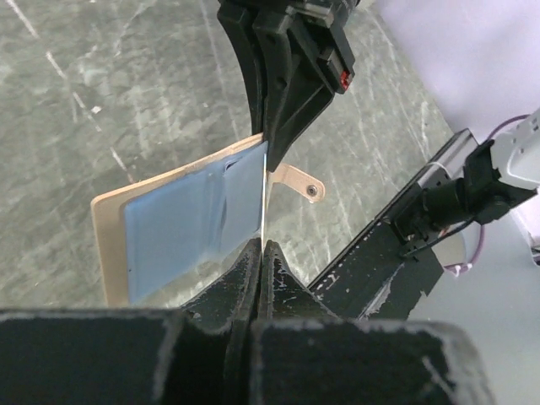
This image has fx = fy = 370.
farther from lens, the spot at pixel 438,64 or the spot at pixel 458,186 = spot at pixel 438,64
farther from lens, the spot at pixel 135,176 or the spot at pixel 209,343 = spot at pixel 135,176
farther from lens, the spot at pixel 256,224 or the spot at pixel 227,58 = spot at pixel 227,58
distance between the spot at pixel 458,186 and the spot at pixel 256,224 (mm) = 324
the spot at pixel 24,138 z distance from camera (mm) = 290
distance from the spot at pixel 24,138 to the spot at pixel 438,64 (mm) = 723
distance between the spot at pixel 209,343 and the spot at pixel 227,58 (mm) = 438
